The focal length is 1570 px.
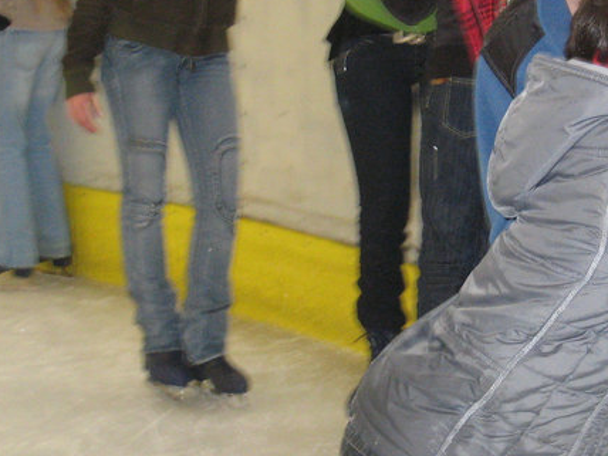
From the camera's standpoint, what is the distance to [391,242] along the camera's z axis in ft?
9.97

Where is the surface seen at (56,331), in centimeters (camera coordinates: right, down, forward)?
(-65, 27, 422)

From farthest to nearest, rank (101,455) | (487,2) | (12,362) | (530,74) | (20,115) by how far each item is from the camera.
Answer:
1. (20,115)
2. (12,362)
3. (101,455)
4. (487,2)
5. (530,74)

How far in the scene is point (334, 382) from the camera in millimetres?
3709

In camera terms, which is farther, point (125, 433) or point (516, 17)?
point (125, 433)

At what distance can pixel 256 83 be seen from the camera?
429 centimetres

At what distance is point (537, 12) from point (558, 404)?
512 mm

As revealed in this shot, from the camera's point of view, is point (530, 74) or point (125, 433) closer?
point (530, 74)

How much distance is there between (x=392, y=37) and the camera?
2.84m

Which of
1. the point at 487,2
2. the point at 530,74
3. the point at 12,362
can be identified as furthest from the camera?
the point at 12,362

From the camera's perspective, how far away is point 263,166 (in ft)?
14.2

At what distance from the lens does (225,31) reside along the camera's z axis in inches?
136

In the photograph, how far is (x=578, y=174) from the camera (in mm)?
1349

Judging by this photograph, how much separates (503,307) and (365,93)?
1.52 meters

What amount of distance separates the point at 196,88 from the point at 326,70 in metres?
0.74

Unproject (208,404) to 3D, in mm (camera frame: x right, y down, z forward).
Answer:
(-213, 394, 3555)

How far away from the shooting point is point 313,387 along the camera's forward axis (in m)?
3.68

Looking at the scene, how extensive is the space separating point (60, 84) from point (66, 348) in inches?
39.9

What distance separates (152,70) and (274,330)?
3.49 ft

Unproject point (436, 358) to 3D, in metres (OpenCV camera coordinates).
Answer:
(0.12, 0.12, 1.47)

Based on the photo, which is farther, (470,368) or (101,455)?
(101,455)

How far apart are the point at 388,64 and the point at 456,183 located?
1.39ft

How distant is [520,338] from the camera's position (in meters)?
1.39
